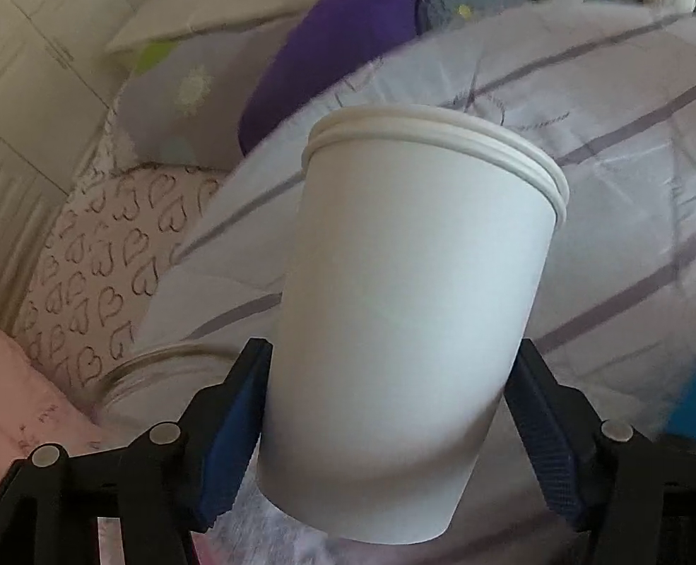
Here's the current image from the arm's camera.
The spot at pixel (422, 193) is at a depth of eight centimetres.
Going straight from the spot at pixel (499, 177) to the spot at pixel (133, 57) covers one hundred forty-four centimetres.
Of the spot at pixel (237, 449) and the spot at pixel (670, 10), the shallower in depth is the spot at pixel (237, 449).
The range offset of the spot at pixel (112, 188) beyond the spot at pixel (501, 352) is ninety-four centimetres.
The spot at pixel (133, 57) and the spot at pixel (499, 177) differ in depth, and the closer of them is the spot at pixel (499, 177).
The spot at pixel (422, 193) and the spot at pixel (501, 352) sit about four centimetres from each other.
